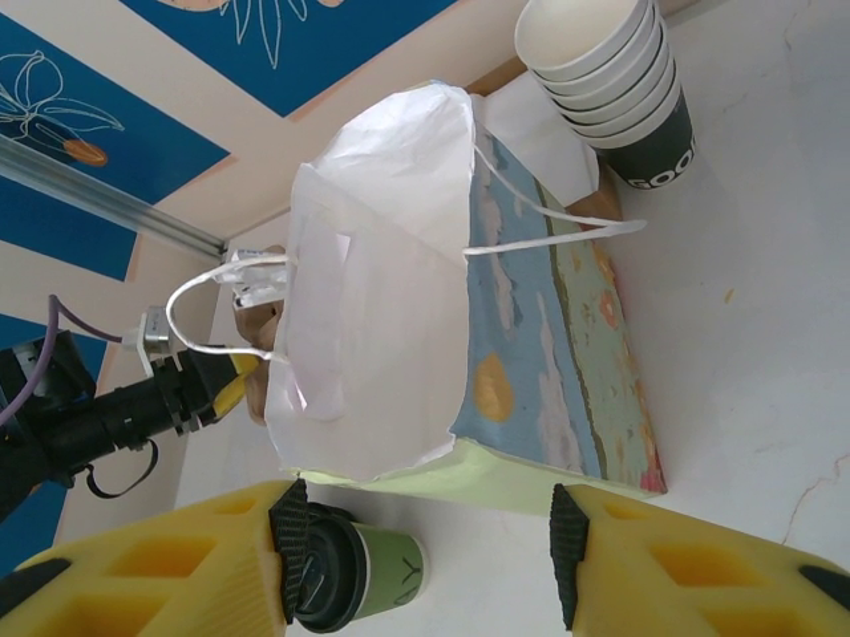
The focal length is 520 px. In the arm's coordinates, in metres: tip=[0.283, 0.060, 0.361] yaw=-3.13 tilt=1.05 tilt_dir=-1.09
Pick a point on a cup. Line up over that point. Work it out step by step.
Cup: pixel (562, 56)
Going straight down, the gripper lands at: (747, 538)
Error right in the image ~ -0.019 m
Error up in the image ~ 0.288 m
Image right, in the arm's axes = (cos(yaw), sin(yaw)) = (cos(-3.13), sin(-3.13)) = (-1.000, -0.012)
Image up, in the arm's axes = (-sin(yaw), cos(yaw)) = (0.012, -1.000)
Move = error right * image right + error up * image up = -0.019 * (-1.000, -0.012) + 0.288 * (0.012, -1.000) = (0.022, -0.288) m
Target = tip + move = (0.283, 0.060) + (0.022, -0.288) = (0.305, -0.228) m
Length of the move = sqrt(0.022**2 + (-0.288)**2) = 0.289 m
Lined up already (within 0.02 m)? 0.289 >= 0.02, so no
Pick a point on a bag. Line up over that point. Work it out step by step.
Bag: pixel (385, 374)
Going straight down, the gripper lands at: (747, 538)
Error right in the image ~ -0.175 m
Error up in the image ~ 0.104 m
Image right, in the arm's axes = (cos(yaw), sin(yaw)) = (cos(-3.13), sin(-3.13)) = (-1.000, -0.012)
Image up, in the arm's axes = (-sin(yaw), cos(yaw)) = (0.012, -1.000)
Move = error right * image right + error up * image up = -0.175 * (-1.000, -0.012) + 0.104 * (0.012, -1.000) = (0.176, -0.102) m
Target = tip + move = (0.283, 0.060) + (0.176, -0.102) = (0.459, -0.042) m
Length of the move = sqrt(0.176**2 + (-0.102)**2) = 0.203 m
Lined up already (within 0.02 m)? 0.203 >= 0.02, so no
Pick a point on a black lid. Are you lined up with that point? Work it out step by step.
Black lid: pixel (335, 569)
Going straight down, the gripper lands at: (747, 538)
Error right in the image ~ -0.271 m
Error up in the image ~ -0.023 m
Image right, in the arm's axes = (cos(yaw), sin(yaw)) = (cos(-3.13), sin(-3.13)) = (-1.000, -0.012)
Image up, in the arm's axes = (-sin(yaw), cos(yaw)) = (0.012, -1.000)
Move = error right * image right + error up * image up = -0.271 * (-1.000, -0.012) + (-0.023) * (0.012, -1.000) = (0.271, 0.026) m
Target = tip + move = (0.283, 0.060) + (0.271, 0.026) = (0.554, 0.086) m
Length of the move = sqrt(0.271**2 + 0.026**2) = 0.272 m
Lined up (within 0.02 m)? 0.272 >= 0.02, so no
